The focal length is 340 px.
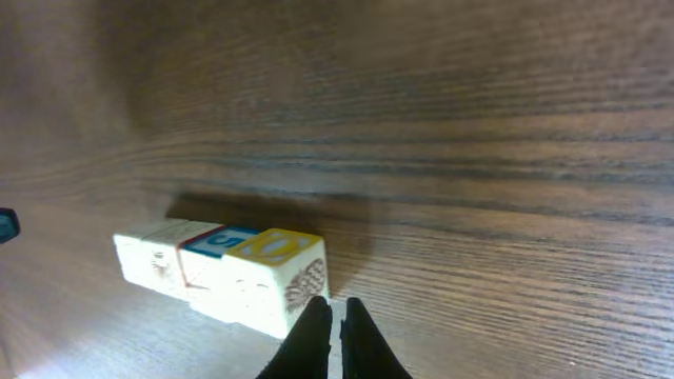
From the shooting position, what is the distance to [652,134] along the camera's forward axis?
0.264 ft

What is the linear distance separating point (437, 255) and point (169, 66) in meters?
0.158

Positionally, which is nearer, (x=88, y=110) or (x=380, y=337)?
(x=380, y=337)

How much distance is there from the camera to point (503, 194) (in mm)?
101

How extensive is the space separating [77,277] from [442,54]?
38.6 centimetres

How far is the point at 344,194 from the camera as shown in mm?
133

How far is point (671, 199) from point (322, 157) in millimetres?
102

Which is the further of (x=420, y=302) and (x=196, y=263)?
(x=196, y=263)

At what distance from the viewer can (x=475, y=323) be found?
116mm

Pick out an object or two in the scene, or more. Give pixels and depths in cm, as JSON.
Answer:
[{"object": "yellow-topped block", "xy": [282, 264], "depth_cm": 12.3}]

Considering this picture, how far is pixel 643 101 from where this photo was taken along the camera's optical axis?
80 millimetres

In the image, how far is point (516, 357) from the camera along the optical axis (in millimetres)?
111

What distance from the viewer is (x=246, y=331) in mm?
193

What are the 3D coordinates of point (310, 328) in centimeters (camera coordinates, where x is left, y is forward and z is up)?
(0.5, 7.2, -3.0)

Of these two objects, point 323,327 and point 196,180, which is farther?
point 196,180

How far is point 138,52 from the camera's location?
0.186 m

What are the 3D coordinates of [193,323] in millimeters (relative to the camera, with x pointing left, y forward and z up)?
(93, 225, -89)

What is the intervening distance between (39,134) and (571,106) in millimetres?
381
